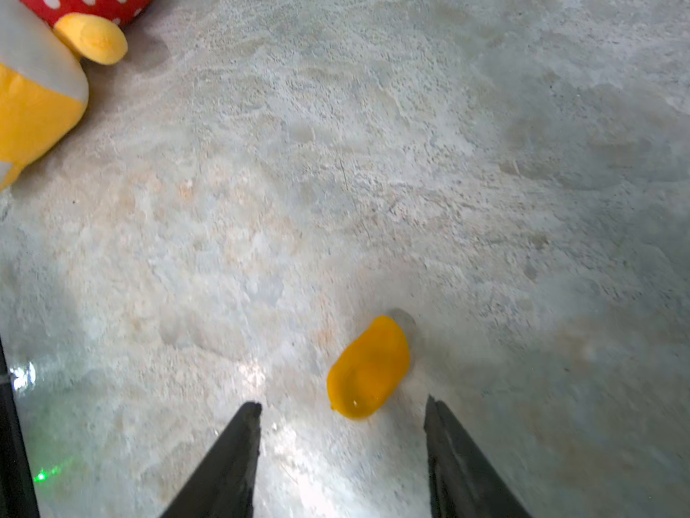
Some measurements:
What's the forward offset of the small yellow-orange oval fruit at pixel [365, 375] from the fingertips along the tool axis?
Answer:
0.032 m
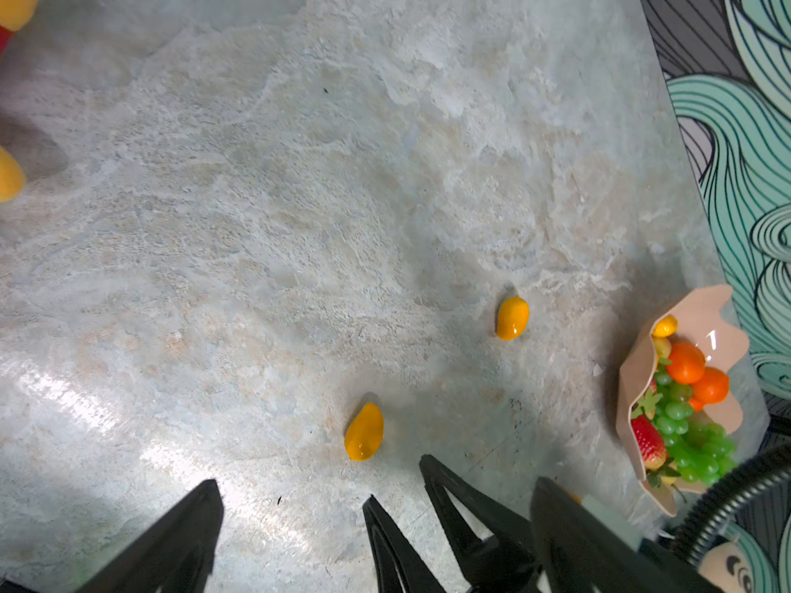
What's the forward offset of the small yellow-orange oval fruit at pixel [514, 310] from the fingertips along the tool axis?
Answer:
0.206 m
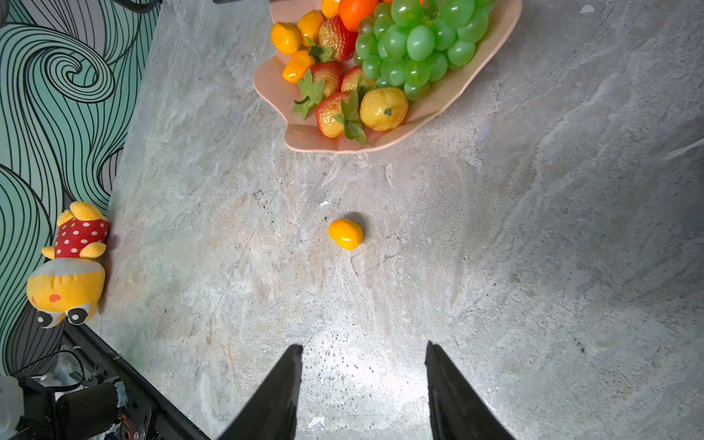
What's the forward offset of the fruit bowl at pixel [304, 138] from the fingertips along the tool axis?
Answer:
0.174 m
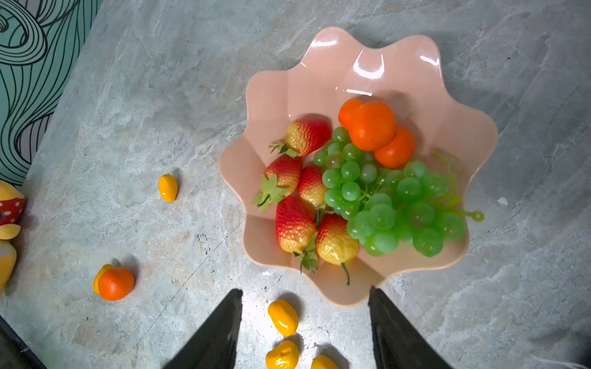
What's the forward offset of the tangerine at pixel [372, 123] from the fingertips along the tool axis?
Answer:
0.130 m
